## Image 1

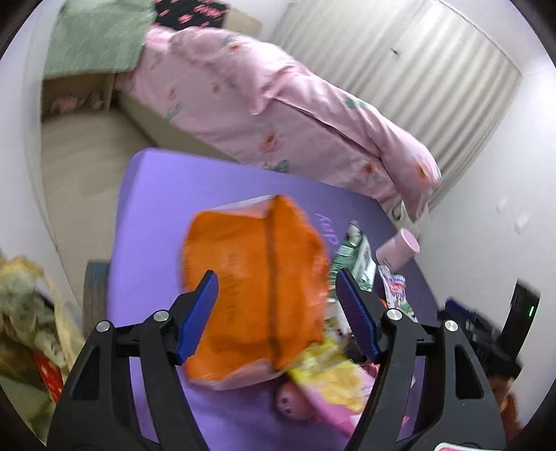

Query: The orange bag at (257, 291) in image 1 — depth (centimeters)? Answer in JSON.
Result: {"answer_cm": 13.5}
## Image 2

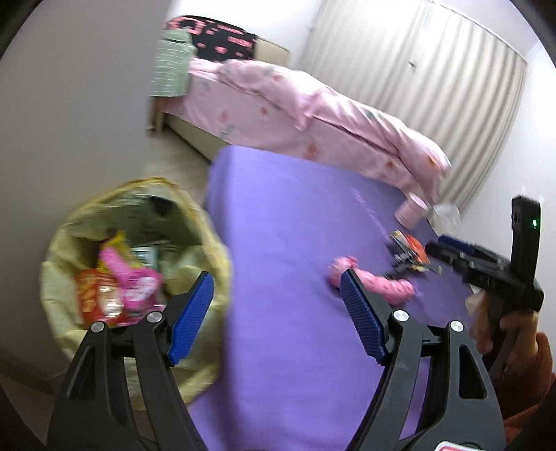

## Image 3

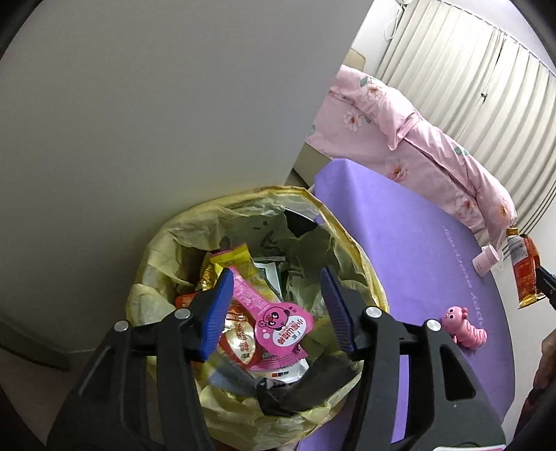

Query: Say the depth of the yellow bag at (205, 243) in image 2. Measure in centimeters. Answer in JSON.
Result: {"answer_cm": 21.9}
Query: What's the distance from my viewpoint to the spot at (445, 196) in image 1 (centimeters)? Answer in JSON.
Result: {"answer_cm": 171.1}
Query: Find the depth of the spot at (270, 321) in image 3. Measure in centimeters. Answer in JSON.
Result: {"answer_cm": 17.0}
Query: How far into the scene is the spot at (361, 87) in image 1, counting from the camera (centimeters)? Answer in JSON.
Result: {"answer_cm": 182.3}
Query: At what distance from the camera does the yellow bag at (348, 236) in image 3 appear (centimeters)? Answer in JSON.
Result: {"answer_cm": 21.5}
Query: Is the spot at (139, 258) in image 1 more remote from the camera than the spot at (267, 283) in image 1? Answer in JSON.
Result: {"answer": true}
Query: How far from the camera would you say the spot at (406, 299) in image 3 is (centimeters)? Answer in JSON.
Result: {"answer_cm": 20.6}
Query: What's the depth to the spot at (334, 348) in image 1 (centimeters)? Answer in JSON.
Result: {"answer_cm": 15.0}
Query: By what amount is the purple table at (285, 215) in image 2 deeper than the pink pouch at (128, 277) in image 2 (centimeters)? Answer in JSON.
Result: {"answer_cm": 13.3}
